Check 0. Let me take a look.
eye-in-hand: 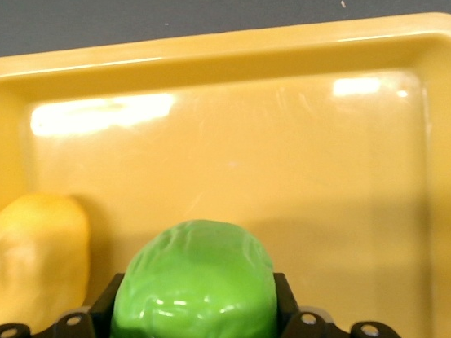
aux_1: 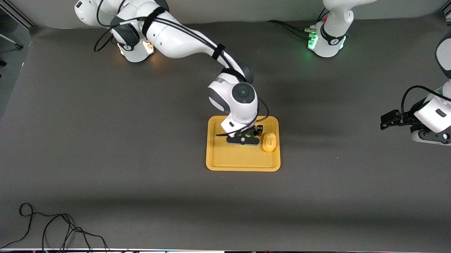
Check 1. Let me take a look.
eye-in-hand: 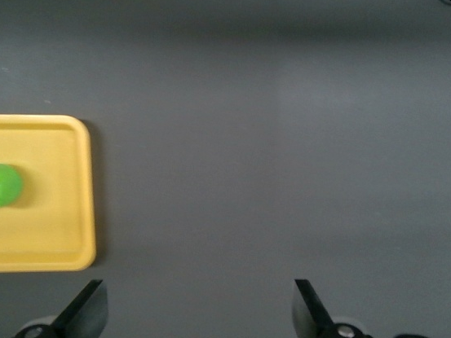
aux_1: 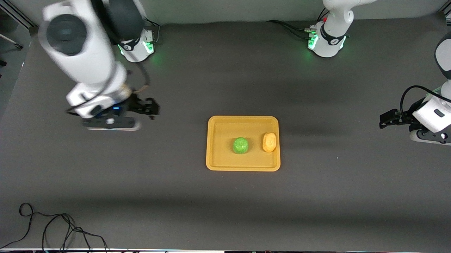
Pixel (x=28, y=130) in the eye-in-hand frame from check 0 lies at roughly 23 cm from the camera.
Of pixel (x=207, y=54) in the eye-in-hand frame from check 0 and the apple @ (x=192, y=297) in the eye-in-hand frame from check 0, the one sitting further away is pixel (x=207, y=54) in the eye-in-hand frame from check 0.
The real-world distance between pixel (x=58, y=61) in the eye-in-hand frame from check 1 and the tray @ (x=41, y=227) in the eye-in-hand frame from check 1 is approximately 29 cm.
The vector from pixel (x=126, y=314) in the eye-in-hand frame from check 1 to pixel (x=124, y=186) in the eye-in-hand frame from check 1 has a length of 25 cm.
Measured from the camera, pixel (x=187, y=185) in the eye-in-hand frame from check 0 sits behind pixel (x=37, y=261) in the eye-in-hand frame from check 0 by 4 cm.
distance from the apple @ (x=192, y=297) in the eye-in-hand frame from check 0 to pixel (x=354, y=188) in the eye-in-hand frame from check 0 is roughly 15 cm
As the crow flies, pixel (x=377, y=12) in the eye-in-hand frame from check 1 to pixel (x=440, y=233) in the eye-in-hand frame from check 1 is 44 cm.
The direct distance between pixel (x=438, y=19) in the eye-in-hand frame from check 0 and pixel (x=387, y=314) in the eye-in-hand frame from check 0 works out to 20 cm.
